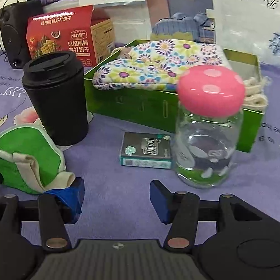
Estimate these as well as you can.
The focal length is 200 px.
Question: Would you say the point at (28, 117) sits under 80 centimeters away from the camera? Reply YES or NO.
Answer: YES

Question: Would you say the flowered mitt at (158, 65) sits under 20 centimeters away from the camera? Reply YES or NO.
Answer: NO

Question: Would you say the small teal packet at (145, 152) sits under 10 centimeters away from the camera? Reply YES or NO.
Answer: NO

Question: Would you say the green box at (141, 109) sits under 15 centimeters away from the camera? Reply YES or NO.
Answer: NO

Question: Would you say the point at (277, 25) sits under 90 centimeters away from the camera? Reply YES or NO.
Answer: YES

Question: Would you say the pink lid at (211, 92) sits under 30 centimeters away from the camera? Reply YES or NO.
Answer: YES

